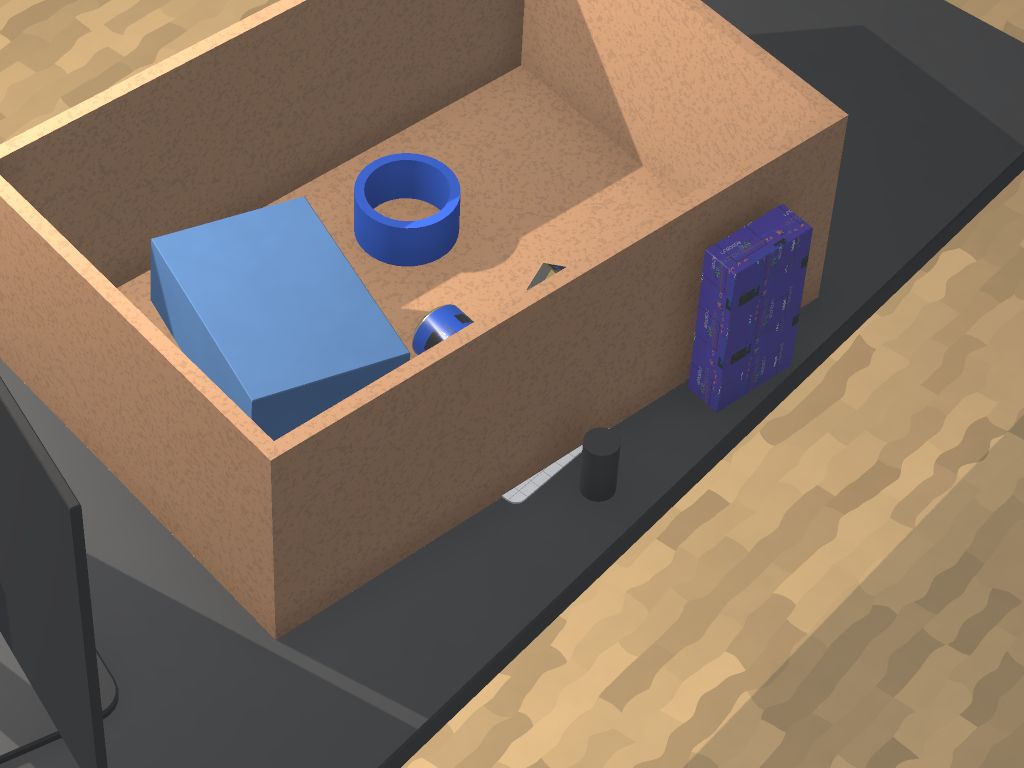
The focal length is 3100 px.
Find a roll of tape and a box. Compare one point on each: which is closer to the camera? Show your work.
Roll of tape: at (409, 184), depth ≈ 277.2 cm
Box: at (272, 313), depth ≈ 251.3 cm
Compare the depths: 251.3 < 277.2
Closer to the camera: box
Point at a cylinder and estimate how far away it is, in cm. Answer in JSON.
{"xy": [599, 464], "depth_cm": 252.8}
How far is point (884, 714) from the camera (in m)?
3.507
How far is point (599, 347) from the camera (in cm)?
252.1
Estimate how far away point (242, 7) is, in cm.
425.6
